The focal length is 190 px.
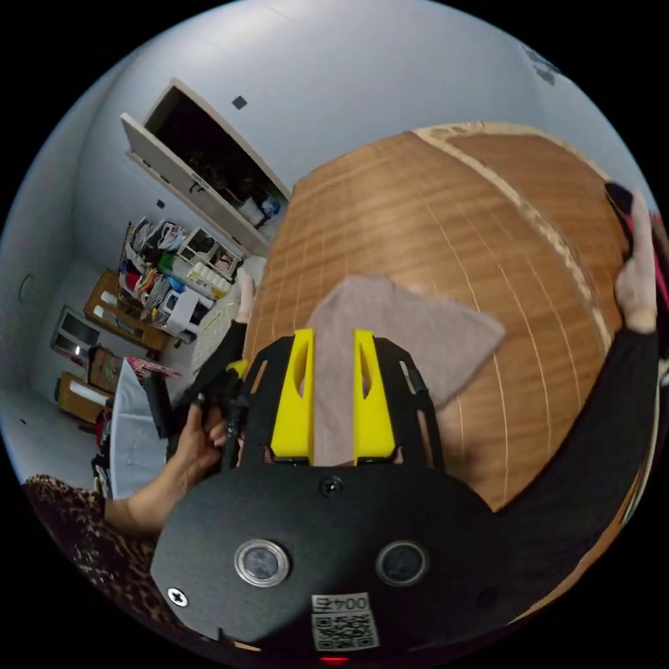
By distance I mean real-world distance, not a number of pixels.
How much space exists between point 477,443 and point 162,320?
4.249 meters

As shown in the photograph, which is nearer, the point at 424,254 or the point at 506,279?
the point at 506,279

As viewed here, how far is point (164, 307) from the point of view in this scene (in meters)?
2.498

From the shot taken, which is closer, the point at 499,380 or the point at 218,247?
the point at 499,380

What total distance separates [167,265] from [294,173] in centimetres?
257.2

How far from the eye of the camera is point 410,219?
55.5 centimetres

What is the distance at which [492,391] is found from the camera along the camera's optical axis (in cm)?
28.2

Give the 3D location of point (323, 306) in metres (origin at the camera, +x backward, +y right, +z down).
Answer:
(-0.530, -0.034, -0.090)

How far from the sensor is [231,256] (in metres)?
3.262

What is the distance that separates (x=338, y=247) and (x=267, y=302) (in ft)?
1.141

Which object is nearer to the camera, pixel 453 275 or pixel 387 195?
pixel 453 275

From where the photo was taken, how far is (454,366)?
33.9 cm

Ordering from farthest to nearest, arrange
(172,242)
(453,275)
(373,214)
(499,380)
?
(172,242)
(373,214)
(453,275)
(499,380)

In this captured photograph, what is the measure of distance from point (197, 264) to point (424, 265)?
3537 millimetres

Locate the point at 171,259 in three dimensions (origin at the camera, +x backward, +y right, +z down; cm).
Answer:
(-248.5, -284.6, -138.4)

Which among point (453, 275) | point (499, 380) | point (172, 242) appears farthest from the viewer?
point (172, 242)

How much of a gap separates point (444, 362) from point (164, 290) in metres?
3.942

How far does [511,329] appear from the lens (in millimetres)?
297

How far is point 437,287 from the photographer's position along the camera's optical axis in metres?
0.421

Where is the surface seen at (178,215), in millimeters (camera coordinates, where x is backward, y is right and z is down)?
(-2278, -2712, -2132)

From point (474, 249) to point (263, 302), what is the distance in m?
0.762

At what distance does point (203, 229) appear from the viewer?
103.75 inches

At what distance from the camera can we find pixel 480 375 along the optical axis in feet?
1.002
